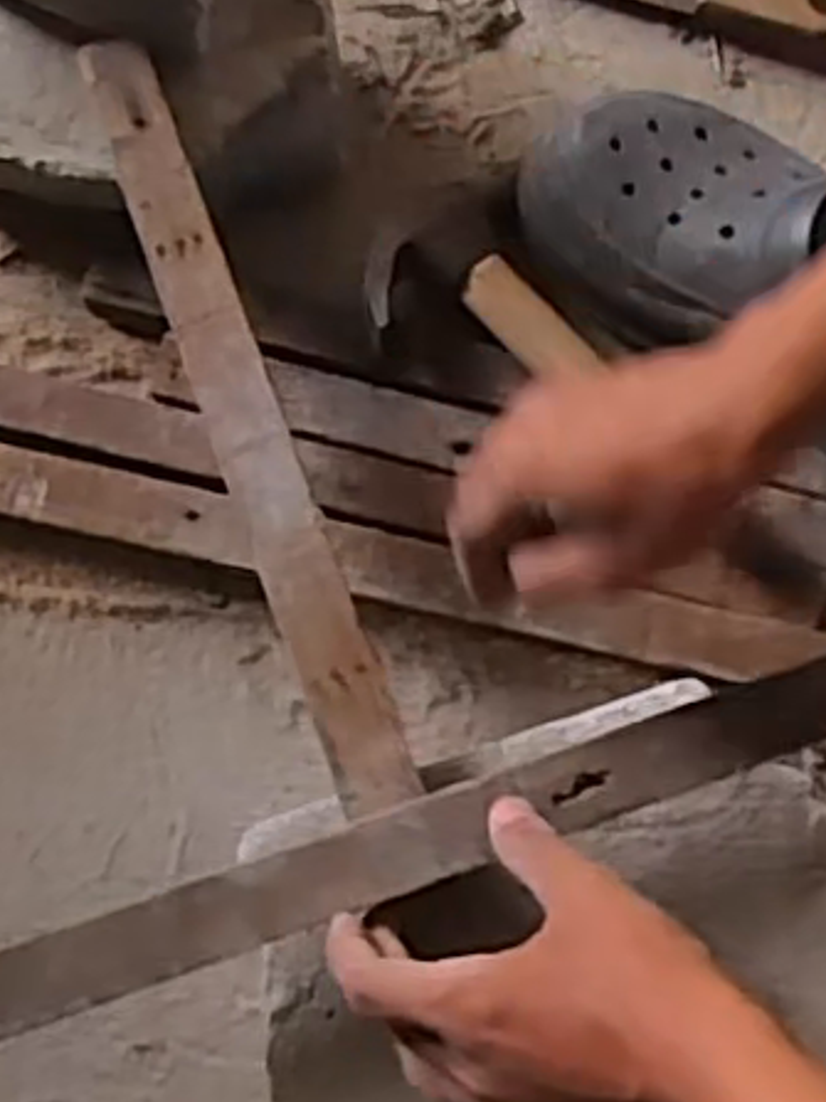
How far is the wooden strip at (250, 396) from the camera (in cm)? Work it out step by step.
Opposite edges: (103, 42), (387, 808)
True size ≈ 33.8 cm
Size in the image = √((387 - 103)² + (808 - 42)²) = 817 px
Focal length ≈ 1450 px
Depth = focal length × true size / size in the image = 1450 × 33.8 / 817 = 60.0 cm
